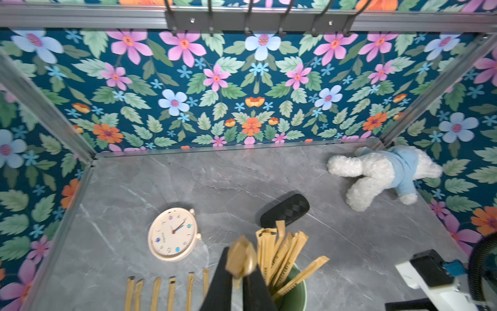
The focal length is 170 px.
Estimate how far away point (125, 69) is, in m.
0.443
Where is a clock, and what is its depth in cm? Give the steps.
Position in the image: (173, 232)
Edge pixels: (166, 210), (180, 259)
Apparent size = sqrt((180 - 166)**2 + (259 - 210)**2) = 51 px
Actual size ~ 12.9 cm
Depth = focal length * actual size / apparent size = 170 * 12.9 / 51 = 43.0 cm
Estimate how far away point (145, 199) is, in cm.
54.0
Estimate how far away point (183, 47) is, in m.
0.421
